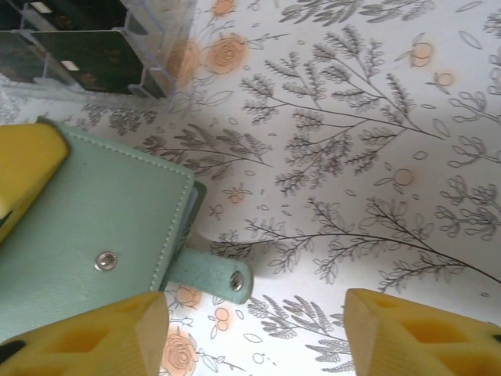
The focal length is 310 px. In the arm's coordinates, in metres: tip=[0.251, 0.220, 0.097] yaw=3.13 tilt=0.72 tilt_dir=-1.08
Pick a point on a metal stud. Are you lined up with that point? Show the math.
Metal stud: at (106, 260)
Where the gripper would land if lowered straight down: (313, 276)
Error right in the picture ≈ -0.072 m
Error up in the picture ≈ 0.011 m
Picture right, in the arm's axes = (cos(yaw), sin(yaw)) = (cos(3.13), sin(3.13)) = (-1.000, 0.012)
Picture up, in the arm's axes = (-sin(yaw), cos(yaw)) = (-0.012, -1.000)
Move = error right · picture right + error up · picture up = -0.072 · (-1.000, 0.012) + 0.011 · (-0.012, -1.000) = (0.072, -0.012) m
Goal = tip + move = (0.251, 0.220) + (0.072, -0.012) = (0.323, 0.208) m
Distance to move = √(0.072² + (-0.012)²) = 0.073 m
Lined up (within 0.02 m)? 0.073 ≥ 0.02, so no
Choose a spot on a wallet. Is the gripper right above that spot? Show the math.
Wallet: at (99, 240)
Where the gripper would land if lowered straight down: (313, 276)
Error right in the picture ≈ -0.074 m
Error up in the picture ≈ 0.020 m
Picture right, in the arm's axes = (cos(yaw), sin(yaw)) = (cos(3.13), sin(3.13)) = (-1.000, 0.012)
Picture up, in the arm's axes = (-sin(yaw), cos(yaw)) = (-0.012, -1.000)
Move = error right · picture right + error up · picture up = -0.074 · (-1.000, 0.012) + 0.020 · (-0.012, -1.000) = (0.074, -0.021) m
Goal = tip + move = (0.251, 0.220) + (0.074, -0.021) = (0.325, 0.199) m
Distance to move = √(0.074² + (-0.021)²) = 0.077 m
Lined up (within 0.02 m)? 0.077 ≥ 0.02, so no
